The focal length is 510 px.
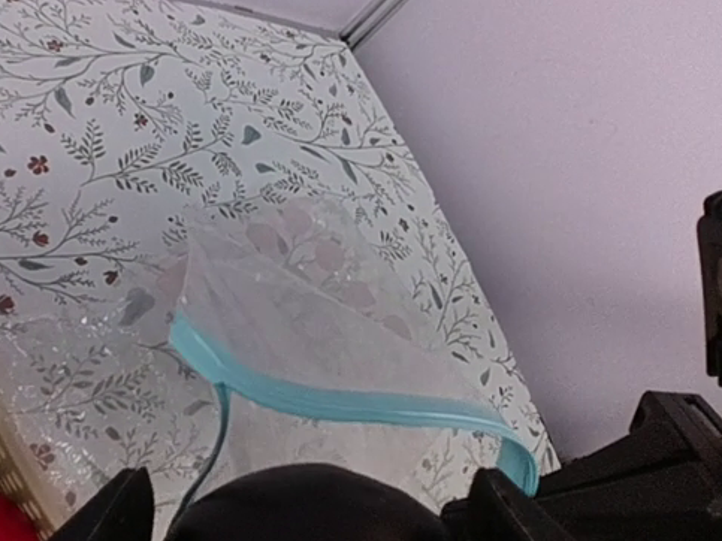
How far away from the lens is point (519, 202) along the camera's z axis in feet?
2.169

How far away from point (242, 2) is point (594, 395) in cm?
69.9

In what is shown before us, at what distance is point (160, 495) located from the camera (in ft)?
0.891

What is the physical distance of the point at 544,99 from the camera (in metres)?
0.615

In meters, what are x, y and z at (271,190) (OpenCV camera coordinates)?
(-0.082, -0.074, 0.461)

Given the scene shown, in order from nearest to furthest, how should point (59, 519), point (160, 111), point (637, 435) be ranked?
point (637, 435) < point (59, 519) < point (160, 111)

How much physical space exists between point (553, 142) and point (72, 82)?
0.557 metres

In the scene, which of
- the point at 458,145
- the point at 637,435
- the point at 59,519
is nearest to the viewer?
the point at 637,435

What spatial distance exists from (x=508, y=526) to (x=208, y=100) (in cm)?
46.2

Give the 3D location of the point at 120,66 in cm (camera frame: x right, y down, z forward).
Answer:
(-21.4, -18.3, 39.5)

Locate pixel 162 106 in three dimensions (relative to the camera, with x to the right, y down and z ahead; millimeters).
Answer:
(-174, -144, 410)

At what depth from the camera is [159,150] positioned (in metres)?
0.389

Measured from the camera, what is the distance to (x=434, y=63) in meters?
0.706

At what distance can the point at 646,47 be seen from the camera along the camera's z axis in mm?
520

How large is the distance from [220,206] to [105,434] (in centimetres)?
21.1

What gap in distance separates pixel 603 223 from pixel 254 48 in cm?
47.7

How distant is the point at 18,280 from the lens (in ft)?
0.867

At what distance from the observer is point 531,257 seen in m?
0.660

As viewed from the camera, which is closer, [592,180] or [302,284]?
[302,284]

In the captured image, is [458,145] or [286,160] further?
[458,145]

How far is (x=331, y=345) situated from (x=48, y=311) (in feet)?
0.752

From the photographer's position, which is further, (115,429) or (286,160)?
(286,160)

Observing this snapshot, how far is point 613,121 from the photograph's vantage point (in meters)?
0.565
